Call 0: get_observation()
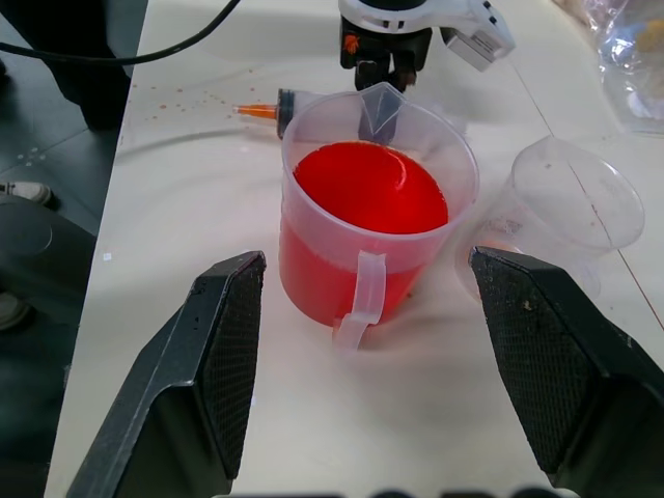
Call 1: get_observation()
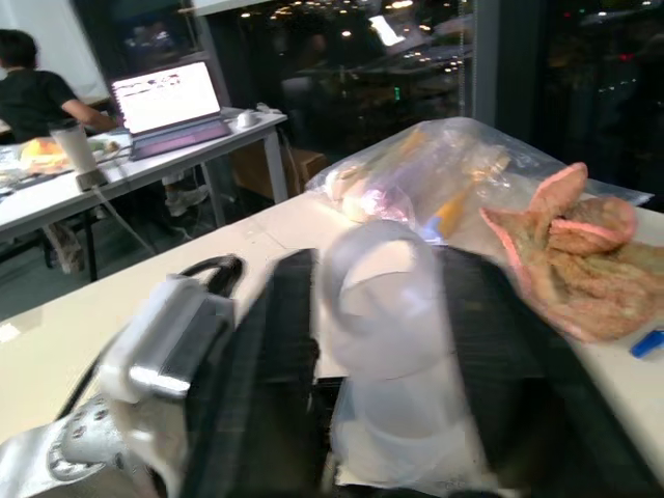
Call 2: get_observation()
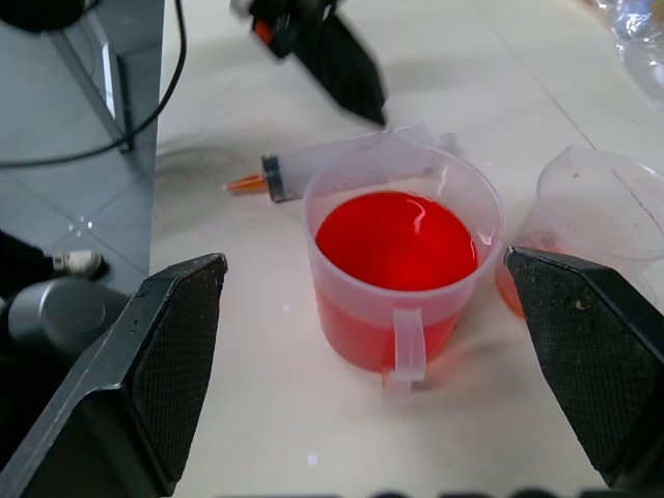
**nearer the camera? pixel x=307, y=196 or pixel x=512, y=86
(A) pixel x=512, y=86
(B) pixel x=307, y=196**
B

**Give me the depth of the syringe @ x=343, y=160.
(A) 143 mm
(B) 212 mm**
B

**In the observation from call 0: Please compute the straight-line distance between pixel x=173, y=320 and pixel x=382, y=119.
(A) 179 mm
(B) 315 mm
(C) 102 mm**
A

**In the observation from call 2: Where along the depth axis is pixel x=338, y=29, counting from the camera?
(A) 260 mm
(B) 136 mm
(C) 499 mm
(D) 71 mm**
A

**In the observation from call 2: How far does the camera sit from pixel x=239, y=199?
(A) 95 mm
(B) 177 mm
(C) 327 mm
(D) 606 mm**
C

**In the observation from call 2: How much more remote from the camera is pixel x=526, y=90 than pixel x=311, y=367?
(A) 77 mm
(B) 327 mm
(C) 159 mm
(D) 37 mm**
C

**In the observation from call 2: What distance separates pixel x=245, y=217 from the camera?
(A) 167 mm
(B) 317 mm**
B

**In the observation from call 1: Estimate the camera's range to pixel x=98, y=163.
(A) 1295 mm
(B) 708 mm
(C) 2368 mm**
A

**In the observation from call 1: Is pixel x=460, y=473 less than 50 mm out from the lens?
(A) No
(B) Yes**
A

